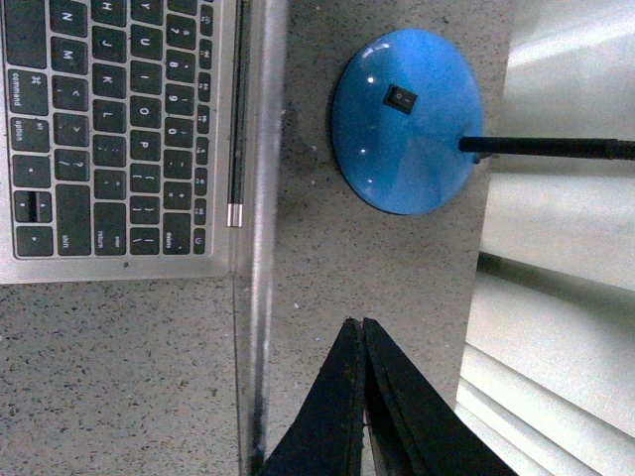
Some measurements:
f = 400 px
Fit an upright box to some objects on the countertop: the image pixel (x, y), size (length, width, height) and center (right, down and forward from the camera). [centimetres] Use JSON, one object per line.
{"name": "blue round lid", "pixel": [403, 105], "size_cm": [13.4, 12.3, 3.4], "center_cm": [7.2, -8.7, 29.9]}

